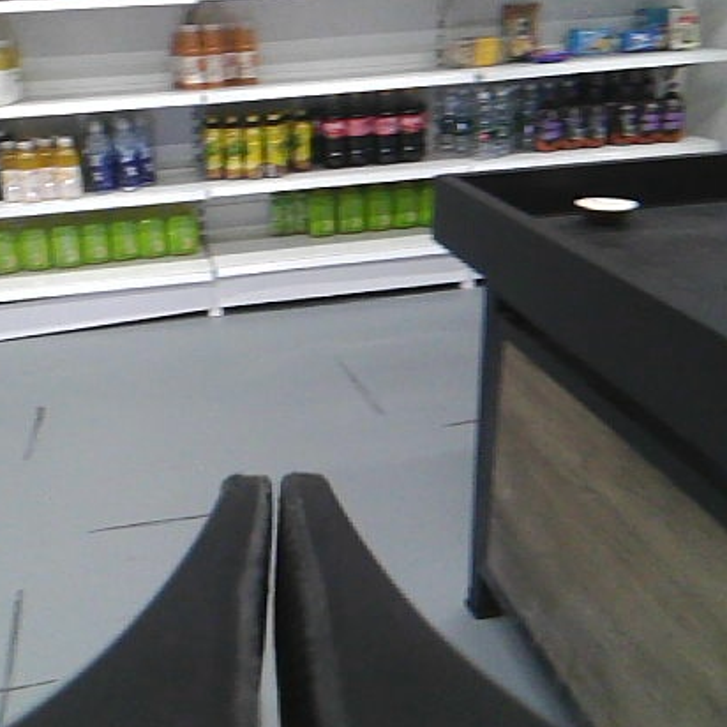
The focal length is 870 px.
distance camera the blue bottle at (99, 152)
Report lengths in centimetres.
281.6cm.
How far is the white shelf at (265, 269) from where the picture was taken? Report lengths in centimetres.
290.3cm.
